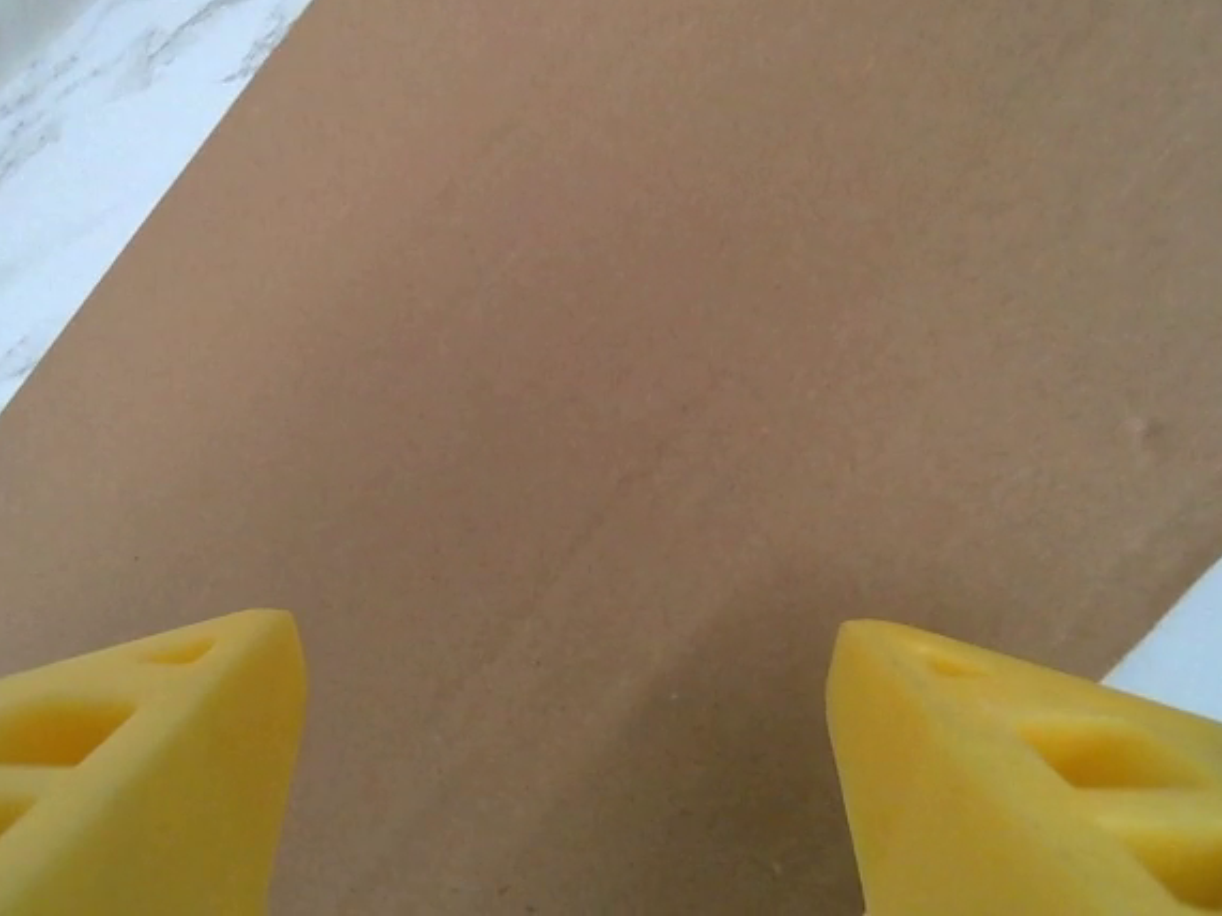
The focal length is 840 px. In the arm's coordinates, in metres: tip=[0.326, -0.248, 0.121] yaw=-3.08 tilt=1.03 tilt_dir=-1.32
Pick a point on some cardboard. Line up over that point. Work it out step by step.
Cardboard: at (692, 317)
Going straight down, the gripper lands at: (634, 702)
Error right in the picture ≈ 0.014 m
Error up in the picture ≈ 0.057 m
Picture right, in the arm's axes = (cos(yaw), sin(yaw)) = (cos(-3.08), sin(-3.08)) = (-0.998, -0.062)
Picture up, in the arm's axes = (-sin(yaw), cos(yaw)) = (0.062, -0.998)
Move = error right × picture right + error up × picture up = 0.014 × (-0.998, -0.062) + 0.057 × (0.062, -0.998) = (-0.010, -0.058) m
Target = tip + move = (0.326, -0.248) + (-0.010, -0.058) = (0.316, -0.306) m
Length of the move = √((-0.010)² + (-0.058)²) = 0.059 m
Lined up before the move (within 0.02 m)? 0.059 ≥ 0.02, so no
